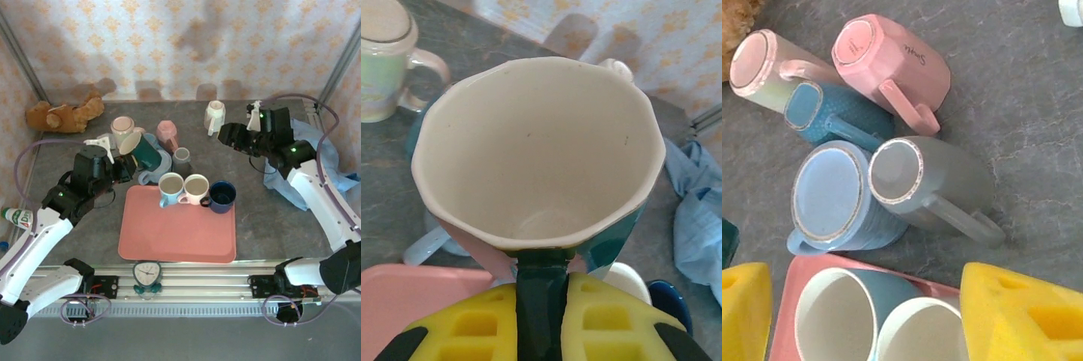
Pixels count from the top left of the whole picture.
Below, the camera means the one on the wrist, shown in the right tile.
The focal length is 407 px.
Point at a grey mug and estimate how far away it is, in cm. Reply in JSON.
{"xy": [928, 186], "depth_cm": 30.2}
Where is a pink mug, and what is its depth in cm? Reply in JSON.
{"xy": [887, 62], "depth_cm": 36.4}
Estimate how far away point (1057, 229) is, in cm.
32.6
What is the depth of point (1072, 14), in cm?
32.8
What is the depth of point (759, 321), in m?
0.084
